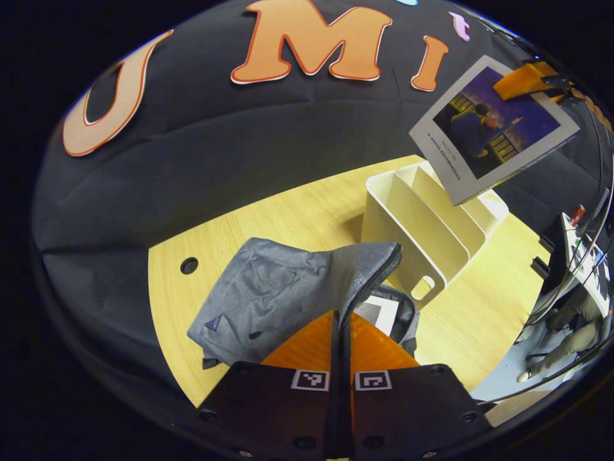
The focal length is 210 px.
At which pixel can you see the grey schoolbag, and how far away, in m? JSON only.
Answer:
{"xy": [260, 301], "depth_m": 0.365}

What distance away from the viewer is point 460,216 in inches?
13.95

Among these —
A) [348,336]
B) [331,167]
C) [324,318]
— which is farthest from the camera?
[331,167]

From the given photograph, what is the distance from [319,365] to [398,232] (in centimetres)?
28.4

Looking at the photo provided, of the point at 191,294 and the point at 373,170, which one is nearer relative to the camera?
the point at 191,294

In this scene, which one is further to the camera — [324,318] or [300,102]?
[300,102]

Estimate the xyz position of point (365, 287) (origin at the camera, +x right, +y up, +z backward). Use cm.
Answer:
(4.2, -4.8, -14.0)

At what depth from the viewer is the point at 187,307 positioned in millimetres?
393

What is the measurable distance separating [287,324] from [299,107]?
52.7 cm

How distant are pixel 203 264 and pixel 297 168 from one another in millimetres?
408

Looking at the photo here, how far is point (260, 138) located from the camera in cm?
44.1

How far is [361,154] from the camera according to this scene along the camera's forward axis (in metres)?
0.675

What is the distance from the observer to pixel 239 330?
0.324 metres

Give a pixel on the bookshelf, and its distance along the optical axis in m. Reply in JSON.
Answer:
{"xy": [434, 224], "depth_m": 0.342}

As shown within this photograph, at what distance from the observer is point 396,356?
76mm

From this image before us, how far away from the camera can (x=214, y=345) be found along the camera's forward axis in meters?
0.300

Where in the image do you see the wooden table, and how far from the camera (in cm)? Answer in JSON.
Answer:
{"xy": [286, 211], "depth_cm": 59.6}

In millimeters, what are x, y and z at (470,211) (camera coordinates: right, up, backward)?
(403, 57, -391)

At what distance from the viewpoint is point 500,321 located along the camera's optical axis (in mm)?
266

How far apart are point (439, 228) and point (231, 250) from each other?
485mm
